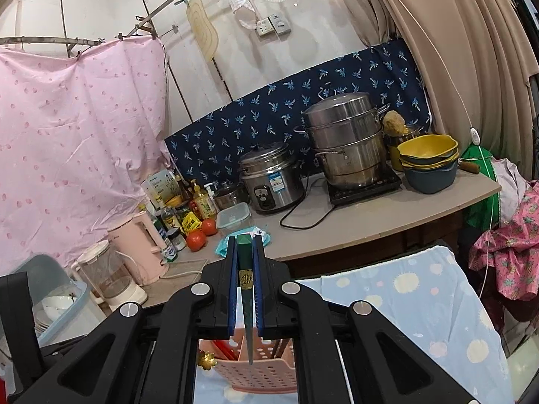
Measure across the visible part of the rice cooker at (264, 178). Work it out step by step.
Real size ≈ 23.4 cm
Opposite edges: (244, 184), (298, 170)
Size in pixels = √((298 − 244)² + (184 − 170)²) = 56 px
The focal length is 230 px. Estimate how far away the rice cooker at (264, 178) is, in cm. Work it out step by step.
Distance from the camera = focal length × real size ÷ size in pixels = 230 × 23.4 ÷ 56 = 96.1 cm
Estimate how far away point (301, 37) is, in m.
1.005
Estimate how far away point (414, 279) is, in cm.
38.1
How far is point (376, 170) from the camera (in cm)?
73.3
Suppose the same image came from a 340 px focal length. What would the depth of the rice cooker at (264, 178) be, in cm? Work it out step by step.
Distance from the camera = focal length × real size ÷ size in pixels = 340 × 23.4 ÷ 56 = 142.1 cm
